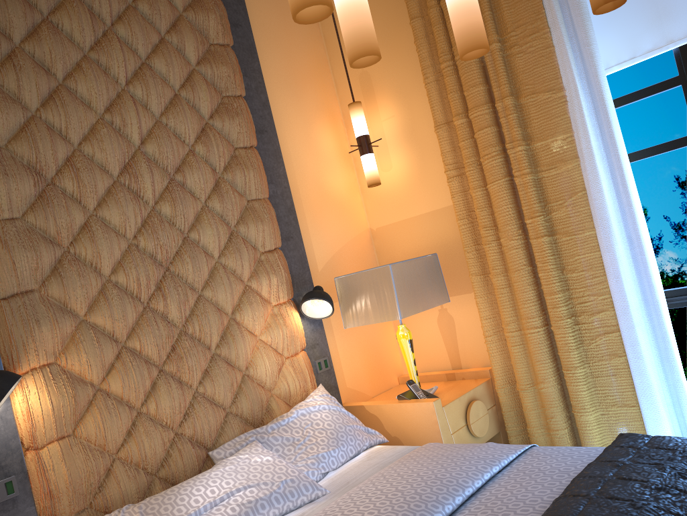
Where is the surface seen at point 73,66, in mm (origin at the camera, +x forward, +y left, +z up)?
(2649, 1203, 906)

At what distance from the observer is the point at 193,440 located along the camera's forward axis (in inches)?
108

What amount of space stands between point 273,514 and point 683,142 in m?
2.62

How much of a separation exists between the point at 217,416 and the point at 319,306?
0.84 m

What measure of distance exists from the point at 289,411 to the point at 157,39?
200 centimetres

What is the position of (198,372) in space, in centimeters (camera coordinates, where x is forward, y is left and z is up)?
(279, 68, -48)

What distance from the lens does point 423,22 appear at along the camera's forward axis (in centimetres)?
336

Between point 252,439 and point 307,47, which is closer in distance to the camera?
point 252,439

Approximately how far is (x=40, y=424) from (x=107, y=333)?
17.5 inches

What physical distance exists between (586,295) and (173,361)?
6.73ft

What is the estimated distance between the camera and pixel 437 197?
3673 mm

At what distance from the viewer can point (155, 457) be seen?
8.38 feet

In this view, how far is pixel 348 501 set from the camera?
218 centimetres

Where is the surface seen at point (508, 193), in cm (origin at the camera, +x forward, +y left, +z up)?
(315, -88, 41)

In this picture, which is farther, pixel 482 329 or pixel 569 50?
pixel 482 329

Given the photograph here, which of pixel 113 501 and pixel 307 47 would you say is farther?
pixel 307 47

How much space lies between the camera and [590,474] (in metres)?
1.92

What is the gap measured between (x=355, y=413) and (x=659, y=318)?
1.67 meters

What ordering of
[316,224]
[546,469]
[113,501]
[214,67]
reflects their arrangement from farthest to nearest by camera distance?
1. [316,224]
2. [214,67]
3. [113,501]
4. [546,469]

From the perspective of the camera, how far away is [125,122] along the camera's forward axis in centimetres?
275

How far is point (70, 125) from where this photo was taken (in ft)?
8.39

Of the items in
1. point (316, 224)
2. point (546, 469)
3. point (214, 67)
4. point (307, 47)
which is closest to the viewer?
point (546, 469)

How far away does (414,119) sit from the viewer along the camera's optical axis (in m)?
3.70
